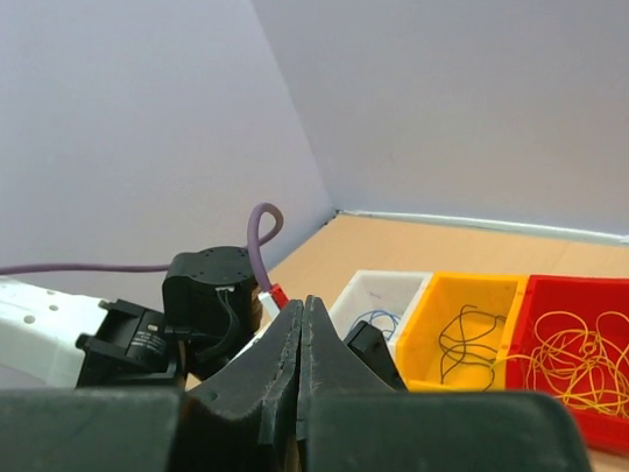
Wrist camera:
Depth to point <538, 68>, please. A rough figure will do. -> Approx. 63 centimetres
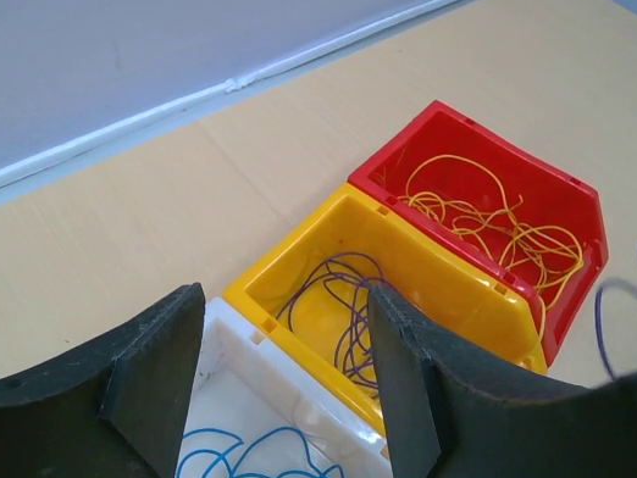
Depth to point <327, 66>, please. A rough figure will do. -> Approx. 52 centimetres
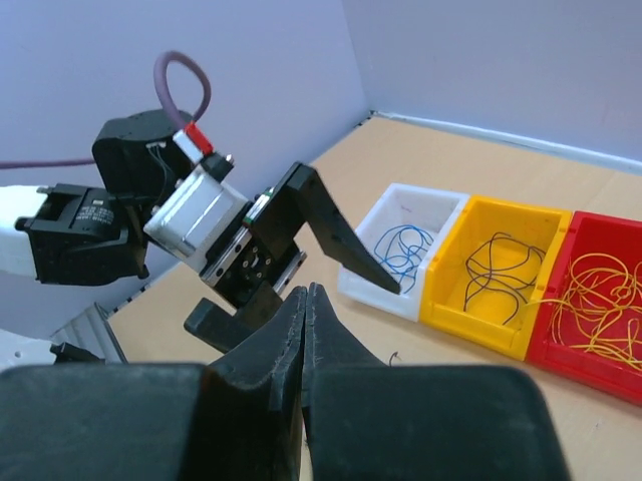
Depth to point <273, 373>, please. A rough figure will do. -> Approx. 7 centimetres
